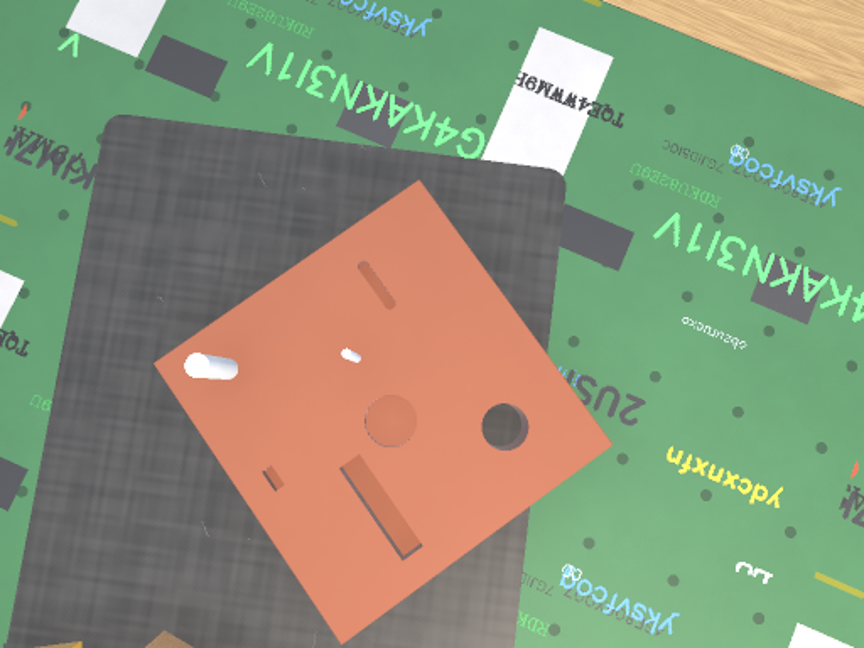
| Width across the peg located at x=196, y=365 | 0.011 m |
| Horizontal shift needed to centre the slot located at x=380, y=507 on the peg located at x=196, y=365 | 0.111 m |
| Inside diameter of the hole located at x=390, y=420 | 0.028 m |
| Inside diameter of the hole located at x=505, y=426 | 0.025 m |
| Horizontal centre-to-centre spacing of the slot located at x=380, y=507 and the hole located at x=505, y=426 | 0.079 m |
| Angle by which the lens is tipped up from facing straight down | 6° |
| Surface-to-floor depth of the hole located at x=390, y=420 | 0.006 m |
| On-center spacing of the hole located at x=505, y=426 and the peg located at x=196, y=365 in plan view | 0.154 m |
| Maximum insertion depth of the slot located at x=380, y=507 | 0.012 m |
